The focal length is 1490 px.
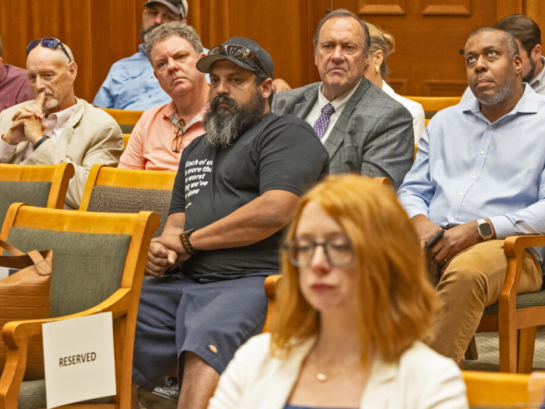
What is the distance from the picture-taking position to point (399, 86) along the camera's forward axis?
1072cm

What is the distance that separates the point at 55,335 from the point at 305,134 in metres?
1.45

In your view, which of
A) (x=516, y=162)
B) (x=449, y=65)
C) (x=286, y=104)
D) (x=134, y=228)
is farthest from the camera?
(x=449, y=65)

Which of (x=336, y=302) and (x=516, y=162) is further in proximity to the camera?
(x=516, y=162)

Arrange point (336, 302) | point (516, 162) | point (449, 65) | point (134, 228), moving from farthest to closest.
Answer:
point (449, 65) > point (516, 162) > point (134, 228) > point (336, 302)

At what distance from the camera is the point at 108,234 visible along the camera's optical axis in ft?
14.5

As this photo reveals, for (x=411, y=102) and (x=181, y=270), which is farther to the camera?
(x=411, y=102)

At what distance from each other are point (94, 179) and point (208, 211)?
1.07 meters

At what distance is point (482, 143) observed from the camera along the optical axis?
214 inches

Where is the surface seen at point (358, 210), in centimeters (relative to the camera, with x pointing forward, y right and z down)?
(197, 11, 1)

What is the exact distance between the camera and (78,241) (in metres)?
4.46

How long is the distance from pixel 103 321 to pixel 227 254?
90cm

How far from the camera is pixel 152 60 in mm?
7133

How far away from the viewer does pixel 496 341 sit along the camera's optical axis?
22.4 ft

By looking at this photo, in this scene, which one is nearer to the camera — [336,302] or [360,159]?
[336,302]

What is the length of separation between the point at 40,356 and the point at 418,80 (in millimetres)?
7136

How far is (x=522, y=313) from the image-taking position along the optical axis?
15.7ft

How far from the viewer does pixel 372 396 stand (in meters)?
1.97

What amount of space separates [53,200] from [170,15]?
183 inches

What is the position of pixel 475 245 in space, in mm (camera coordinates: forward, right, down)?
(4950, 672, 135)

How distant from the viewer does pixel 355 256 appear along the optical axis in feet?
6.45

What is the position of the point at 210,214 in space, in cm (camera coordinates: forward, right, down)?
(486, -20, 3)

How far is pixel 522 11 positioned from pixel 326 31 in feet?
11.1
